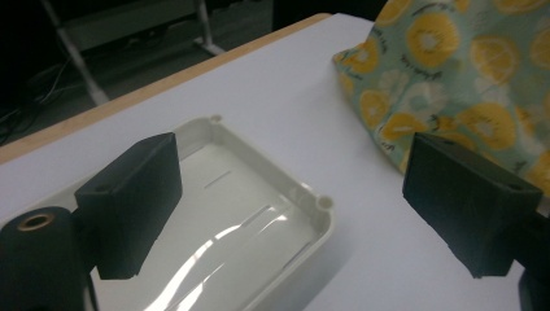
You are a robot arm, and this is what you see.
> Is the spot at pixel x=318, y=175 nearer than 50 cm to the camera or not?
yep
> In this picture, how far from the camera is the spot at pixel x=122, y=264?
approximately 6.8 cm
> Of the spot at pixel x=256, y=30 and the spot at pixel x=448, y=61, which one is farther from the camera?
the spot at pixel x=256, y=30
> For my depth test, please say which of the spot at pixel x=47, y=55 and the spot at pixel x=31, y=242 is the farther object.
the spot at pixel x=47, y=55
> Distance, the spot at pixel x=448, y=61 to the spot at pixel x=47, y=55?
approximately 217.5 cm
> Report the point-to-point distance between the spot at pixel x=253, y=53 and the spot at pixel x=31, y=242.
approximately 50.7 cm
